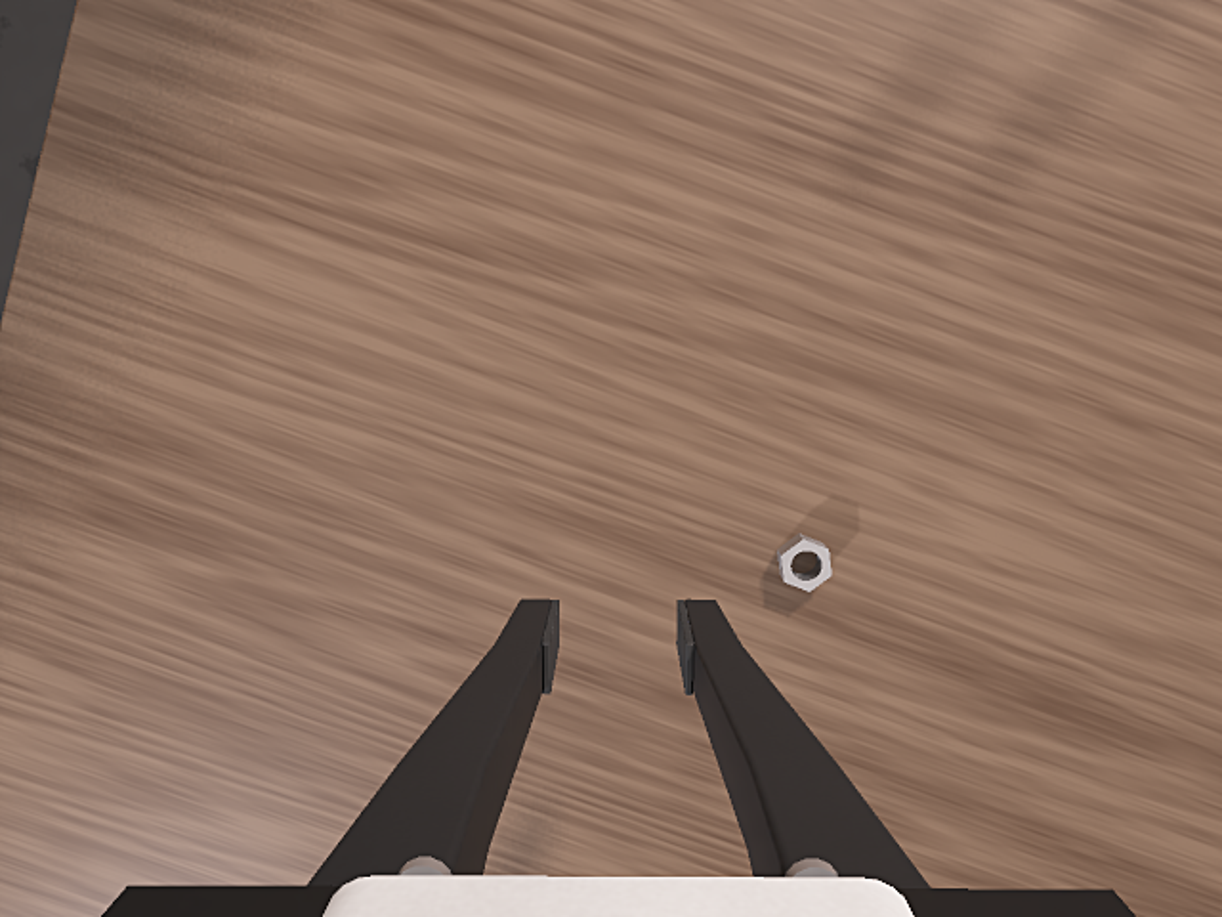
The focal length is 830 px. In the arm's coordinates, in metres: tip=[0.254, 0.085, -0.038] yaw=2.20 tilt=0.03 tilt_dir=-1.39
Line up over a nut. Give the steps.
Nut: pixel (812, 575)
Spot straight below the gripper: (622, 550)
Gap right in the picture: about 0.052 m
Gap up in the picture: about -0.005 m
Picture right, in the arm's axes = (cos(yaw), sin(yaw)) = (cos(2.20), sin(2.20)) = (-0.589, 0.808)
Picture up, in the arm's axes = (-sin(yaw), cos(yaw)) = (-0.808, -0.589)
Move = gap right * picture right + gap up * picture up = 0.052 * (-0.589, 0.808) + (-0.005) * (-0.808, -0.589) = (-0.027, 0.045) m
New position = tip + move = (0.254, 0.085) + (-0.027, 0.045) = (0.227, 0.130) m
Distance to move = sqrt((-0.027)^2 + 0.045^2) = 0.052 m
Lined up already (within 0.02 m)? 0.052 >= 0.02, so no
